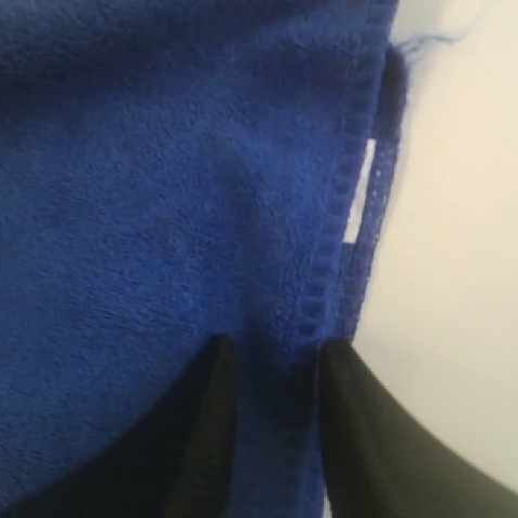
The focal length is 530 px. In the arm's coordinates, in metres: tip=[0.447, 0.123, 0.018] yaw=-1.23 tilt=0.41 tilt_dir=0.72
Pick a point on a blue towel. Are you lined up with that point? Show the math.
Blue towel: pixel (146, 161)
Where the gripper would land: (277, 369)
Gap right in the picture ~ -0.034 m
Gap up in the picture ~ 0.050 m
Picture right, in the arm's axes = (cos(yaw), sin(yaw)) = (cos(-1.23), sin(-1.23)) = (0.334, -0.942)
Picture up, in the arm's axes = (-sin(yaw), cos(yaw)) = (0.942, 0.334)
Move = gap right * picture right + gap up * picture up = -0.034 * (0.334, -0.942) + 0.050 * (0.942, 0.334) = (0.036, 0.049) m
New position = tip + move = (0.447, 0.123) + (0.036, 0.049) = (0.483, 0.172) m
Distance to move = sqrt(0.036**2 + 0.049**2) = 0.061 m
Lined up (within 0.02 m)? 0.061 >= 0.02, so no
